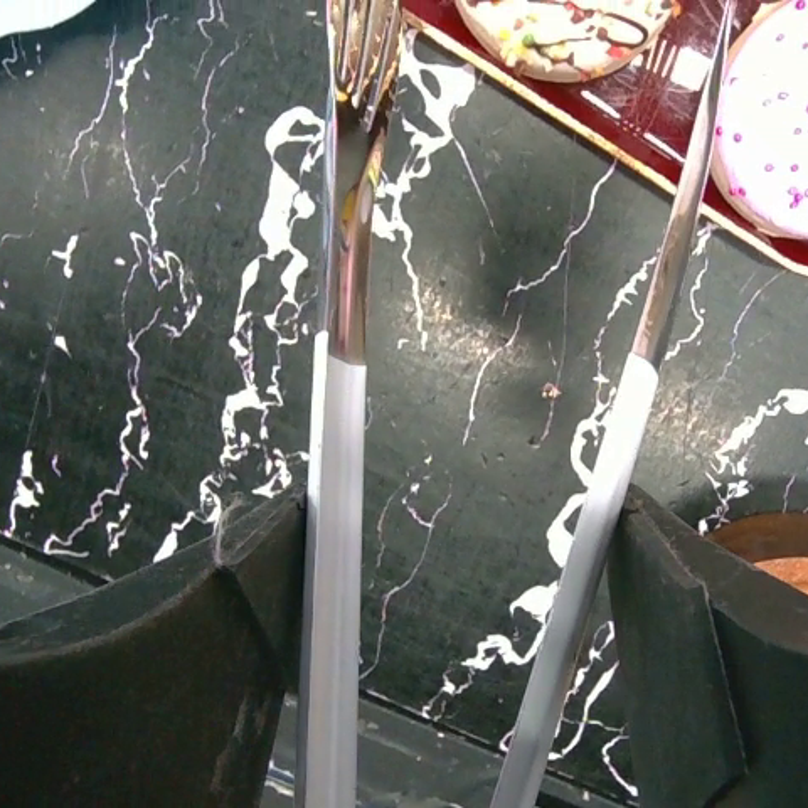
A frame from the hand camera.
(1) If you were aiming the camera, would you swing it right or left to put the tray near (627,110) dead centre?
Solution: right
(2) Which side edge of the image is the tray near (627,110) not close to, left or right?
Solution: left
